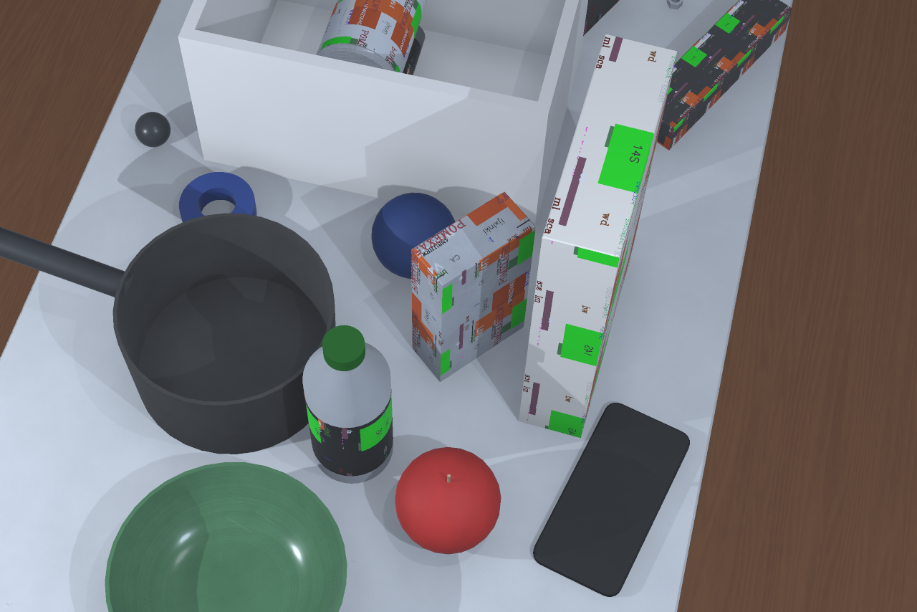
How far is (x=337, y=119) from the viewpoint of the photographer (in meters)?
1.277

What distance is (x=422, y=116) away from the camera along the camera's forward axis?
1.244 metres

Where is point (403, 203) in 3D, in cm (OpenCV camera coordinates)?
(-4.5, -8.4, 127.9)

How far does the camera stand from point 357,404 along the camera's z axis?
3.678 ft

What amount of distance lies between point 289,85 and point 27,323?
0.297 m

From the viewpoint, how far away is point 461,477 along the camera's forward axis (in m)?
1.157

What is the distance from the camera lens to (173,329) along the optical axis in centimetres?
129.1

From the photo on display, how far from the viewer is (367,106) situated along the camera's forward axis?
4.103 feet

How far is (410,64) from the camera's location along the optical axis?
1.394m

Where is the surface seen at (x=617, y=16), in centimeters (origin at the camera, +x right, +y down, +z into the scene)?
(15.0, -27.3, 147.0)

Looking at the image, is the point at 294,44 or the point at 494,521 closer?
the point at 494,521

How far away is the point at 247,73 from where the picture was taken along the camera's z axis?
1.252 meters

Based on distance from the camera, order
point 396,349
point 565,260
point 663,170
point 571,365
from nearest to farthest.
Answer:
point 565,260, point 571,365, point 396,349, point 663,170

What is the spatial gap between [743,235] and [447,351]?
29.8 cm

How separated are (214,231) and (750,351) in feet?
3.532

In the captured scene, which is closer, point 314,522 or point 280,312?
point 314,522

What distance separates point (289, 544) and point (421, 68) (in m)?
0.476
